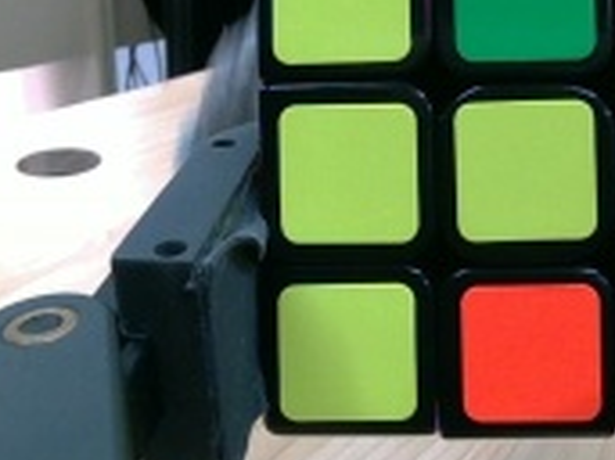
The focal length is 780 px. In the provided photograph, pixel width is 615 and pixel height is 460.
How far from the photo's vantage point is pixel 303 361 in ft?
0.300

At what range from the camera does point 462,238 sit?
86 mm

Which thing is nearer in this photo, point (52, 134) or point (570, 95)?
point (570, 95)

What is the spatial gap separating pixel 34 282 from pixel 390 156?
0.325 metres

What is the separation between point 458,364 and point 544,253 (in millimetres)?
16

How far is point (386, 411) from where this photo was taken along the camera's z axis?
3.54 inches

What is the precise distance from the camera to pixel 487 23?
3.24 inches

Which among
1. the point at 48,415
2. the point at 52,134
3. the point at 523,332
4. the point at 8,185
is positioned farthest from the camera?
the point at 52,134

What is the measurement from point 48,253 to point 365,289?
0.345 m

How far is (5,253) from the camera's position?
40.7 cm

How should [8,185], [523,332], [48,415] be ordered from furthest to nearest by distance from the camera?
[8,185] > [523,332] > [48,415]

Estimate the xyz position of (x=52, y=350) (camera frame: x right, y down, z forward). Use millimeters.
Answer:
(-22, 10, 73)

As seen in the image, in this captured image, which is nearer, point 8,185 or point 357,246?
point 357,246

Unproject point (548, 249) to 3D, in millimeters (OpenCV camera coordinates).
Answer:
(27, 2, 84)

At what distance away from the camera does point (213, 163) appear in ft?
0.320

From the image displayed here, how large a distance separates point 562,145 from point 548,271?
14mm

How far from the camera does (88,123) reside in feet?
1.876

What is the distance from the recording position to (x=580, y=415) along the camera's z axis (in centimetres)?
8.6

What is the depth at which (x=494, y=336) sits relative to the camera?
0.086m

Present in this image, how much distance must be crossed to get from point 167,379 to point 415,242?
0.029 metres

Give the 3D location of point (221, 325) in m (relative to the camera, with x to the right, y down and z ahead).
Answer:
(-0.008, 0.009, 0.080)

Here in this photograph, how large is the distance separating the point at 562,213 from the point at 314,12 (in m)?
0.036
